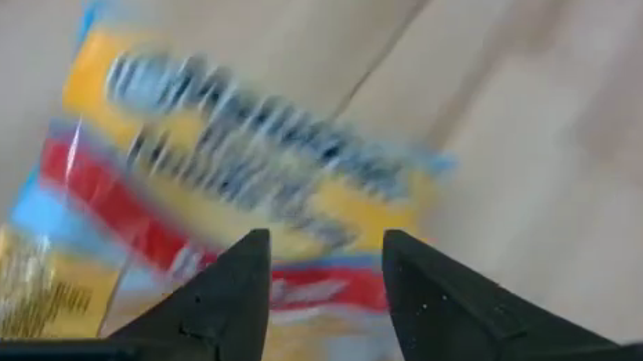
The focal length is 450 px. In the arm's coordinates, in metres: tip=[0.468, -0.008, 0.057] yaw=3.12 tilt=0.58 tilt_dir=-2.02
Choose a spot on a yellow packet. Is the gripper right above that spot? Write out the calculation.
Yellow packet: pixel (36, 292)
Spot straight below the gripper: (306, 249)
Error right in the image ~ -0.068 m
Error up in the image ~ -0.010 m
Image right, in the arm's axes = (cos(yaw), sin(yaw)) = (cos(3.12), sin(3.12)) = (-1.000, 0.022)
Image up, in the arm's axes = (-sin(yaw), cos(yaw)) = (-0.022, -1.000)
Move = error right * image right + error up * image up = -0.068 * (-1.000, 0.022) + (-0.010) * (-0.022, -1.000) = (0.068, 0.009) m
Goal = tip + move = (0.468, -0.008) + (0.068, 0.009) = (0.536, 0.001) m
Distance to move = sqrt(0.068**2 + 0.009**2) = 0.069 m
Lined up (within 0.02 m)? 0.069 >= 0.02, so no
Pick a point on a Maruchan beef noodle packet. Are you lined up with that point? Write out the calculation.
Maruchan beef noodle packet: pixel (187, 159)
Spot straight below the gripper: (306, 249)
Error right in the image ~ -0.034 m
Error up in the image ~ 0.024 m
Image right, in the arm's axes = (cos(yaw), sin(yaw)) = (cos(3.12), sin(3.12)) = (-1.000, 0.022)
Image up, in the arm's axes = (-sin(yaw), cos(yaw)) = (-0.022, -1.000)
Move = error right * image right + error up * image up = -0.034 * (-1.000, 0.022) + 0.024 * (-0.022, -1.000) = (0.033, -0.025) m
Goal = tip + move = (0.468, -0.008) + (0.033, -0.025) = (0.501, -0.033) m
Distance to move = sqrt(0.033**2 + (-0.025)**2) = 0.041 m
Lined up (within 0.02 m)? 0.041 >= 0.02, so no
